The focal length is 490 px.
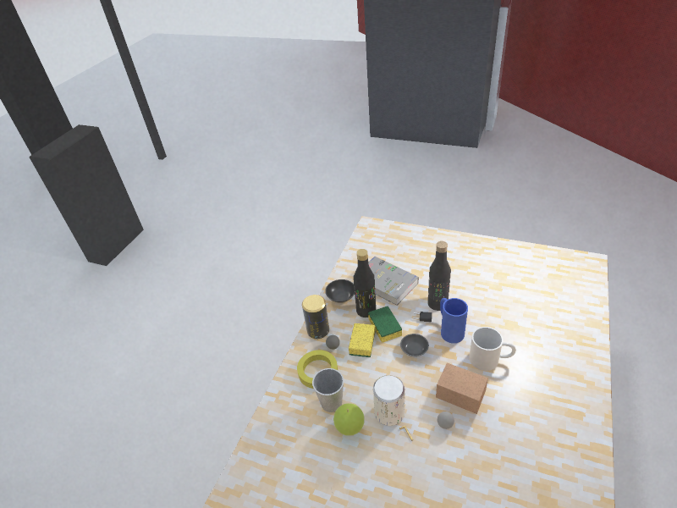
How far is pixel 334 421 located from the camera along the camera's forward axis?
3.827 ft

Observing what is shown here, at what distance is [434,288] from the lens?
4.606ft

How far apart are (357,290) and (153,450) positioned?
4.020ft

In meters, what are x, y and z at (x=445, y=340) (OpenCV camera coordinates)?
(0.298, 0.241, 1.372)

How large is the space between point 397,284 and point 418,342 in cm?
21.1

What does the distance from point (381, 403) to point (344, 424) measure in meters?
0.101

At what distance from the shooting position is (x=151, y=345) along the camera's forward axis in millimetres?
2424

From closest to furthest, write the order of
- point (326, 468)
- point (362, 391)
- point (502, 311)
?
1. point (326, 468)
2. point (362, 391)
3. point (502, 311)

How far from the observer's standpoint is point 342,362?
134.7 cm

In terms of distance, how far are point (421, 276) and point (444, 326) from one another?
0.264 m

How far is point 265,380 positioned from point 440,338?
3.566ft

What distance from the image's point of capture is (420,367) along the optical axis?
1.314m

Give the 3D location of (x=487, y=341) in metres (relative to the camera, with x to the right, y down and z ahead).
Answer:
(0.400, 0.235, 1.321)

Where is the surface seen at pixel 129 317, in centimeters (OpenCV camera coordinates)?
(-109.5, 33.4, 257.9)

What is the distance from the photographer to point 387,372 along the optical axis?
131.0 cm

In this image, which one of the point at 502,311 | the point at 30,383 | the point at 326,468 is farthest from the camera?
the point at 30,383

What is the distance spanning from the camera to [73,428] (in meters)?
2.113

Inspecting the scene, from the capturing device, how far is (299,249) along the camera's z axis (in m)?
2.879

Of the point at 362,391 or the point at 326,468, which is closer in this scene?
the point at 326,468

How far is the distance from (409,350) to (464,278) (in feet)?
1.094

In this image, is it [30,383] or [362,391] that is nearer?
[362,391]

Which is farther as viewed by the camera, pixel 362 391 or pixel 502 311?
pixel 502 311

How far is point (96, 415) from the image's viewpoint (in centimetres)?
215.3
